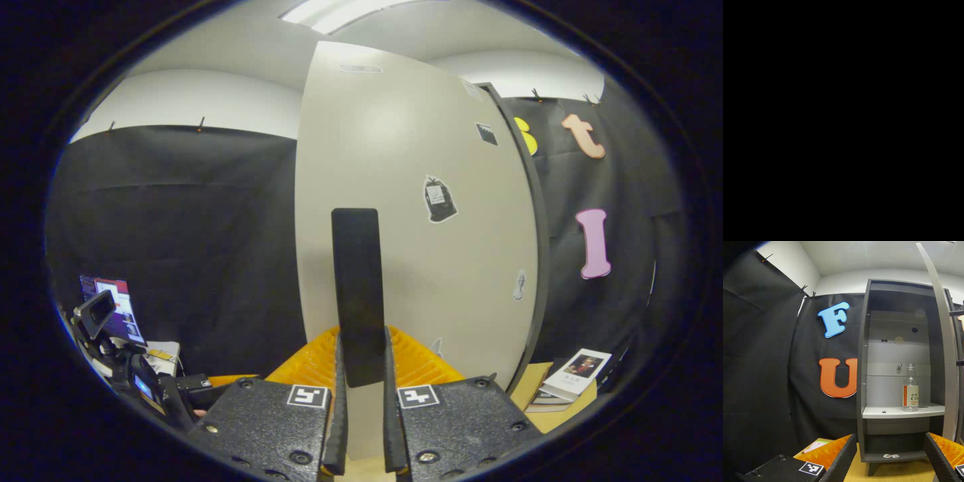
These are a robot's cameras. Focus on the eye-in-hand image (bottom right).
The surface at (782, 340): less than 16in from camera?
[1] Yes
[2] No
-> 2
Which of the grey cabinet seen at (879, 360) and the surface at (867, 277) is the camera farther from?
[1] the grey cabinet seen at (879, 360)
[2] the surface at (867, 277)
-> 2
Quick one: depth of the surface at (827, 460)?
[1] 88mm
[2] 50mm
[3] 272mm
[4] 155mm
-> 1
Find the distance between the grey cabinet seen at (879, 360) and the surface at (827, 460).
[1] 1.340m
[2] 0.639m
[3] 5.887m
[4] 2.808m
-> 2
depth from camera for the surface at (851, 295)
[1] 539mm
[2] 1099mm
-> 2
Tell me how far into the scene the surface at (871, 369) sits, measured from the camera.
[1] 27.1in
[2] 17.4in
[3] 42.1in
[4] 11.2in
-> 1
